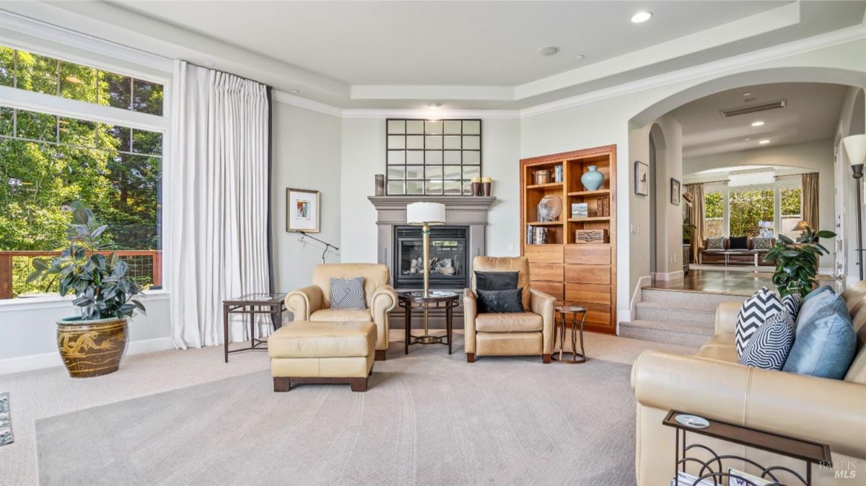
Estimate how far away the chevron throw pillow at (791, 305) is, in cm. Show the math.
Edges: (796, 293), (796, 321)
Physical size ≈ 15.8 cm
Size in pixels = 321 - 293 = 28 px
Focal length ≈ 420 px
Depth = focal length * physical size / size in pixels = 420 * 15.8 / 28 = 237.0 cm
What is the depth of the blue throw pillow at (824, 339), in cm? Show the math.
Edges: (830, 289), (804, 375)
Physical size ≈ 32.4 cm
Size in pixels = sqrt((830 - 804)^2 + (375 - 289)^2) = 90 px
Depth = focal length * physical size / size in pixels = 420 * 32.4 / 90 = 151.2 cm
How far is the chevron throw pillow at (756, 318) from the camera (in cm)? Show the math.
Edges: (735, 345), (781, 299)
Physical size ≈ 37.4 cm
Size in pixels = sqrt((781 - 735)^2 + (345 - 299)^2) = 65 px
Depth = focal length * physical size / size in pixels = 420 * 37.4 / 65 = 241.7 cm
